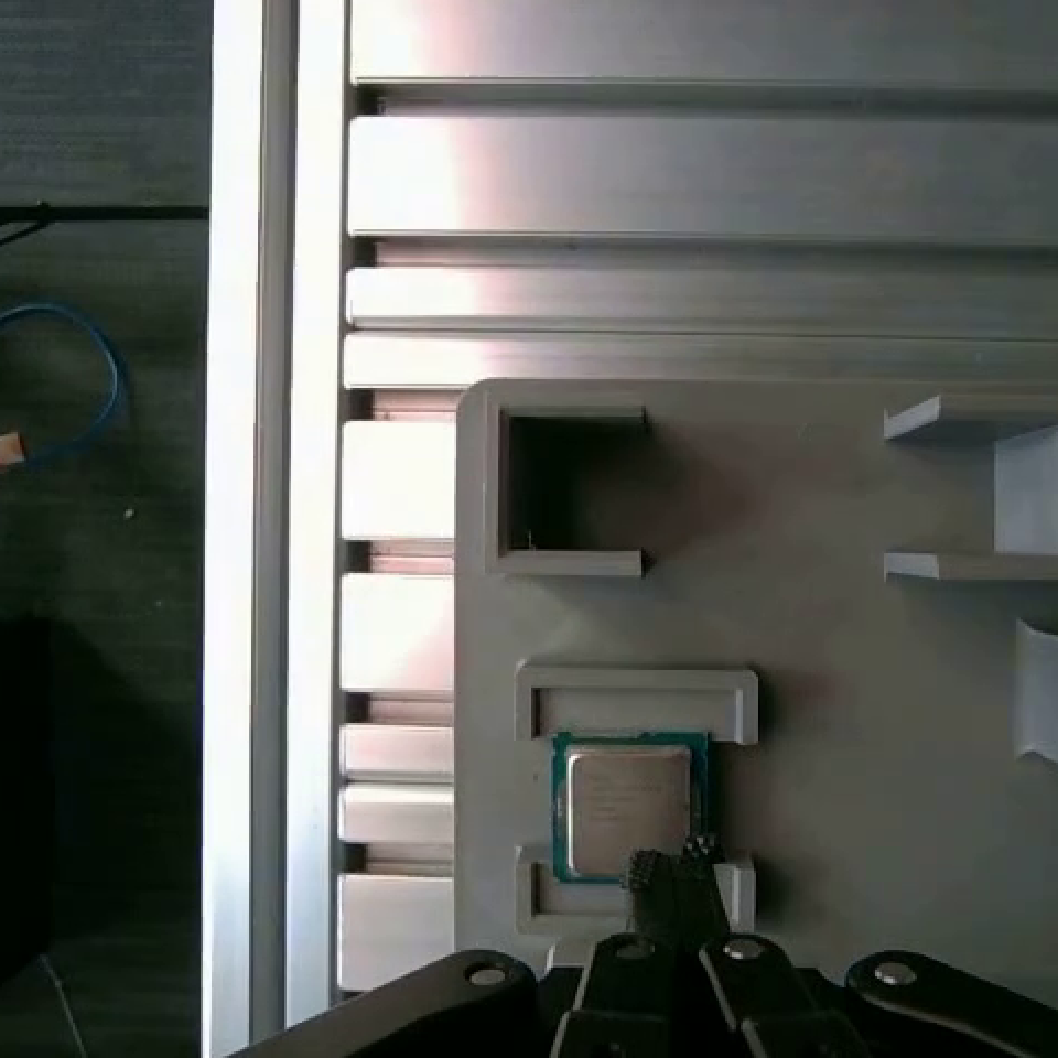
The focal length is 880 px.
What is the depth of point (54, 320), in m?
1.112
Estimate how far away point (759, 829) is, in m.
0.220
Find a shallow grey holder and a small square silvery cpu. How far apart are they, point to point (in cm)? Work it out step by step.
Shallow grey holder: pixel (1039, 439), depth ≈ 19.3 cm
Small square silvery cpu: pixel (627, 792), depth ≈ 20.7 cm
Offset in the image plane ≈ 12.3 cm
Depth offset = 20.7 - 19.3 = 1.4 cm
Total distance = sqrt(offset in the image plane^2 + depth offset^2) = sqrt(12.3^2 + 1.4^2) = 12.4 cm
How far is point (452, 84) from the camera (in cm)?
22.8
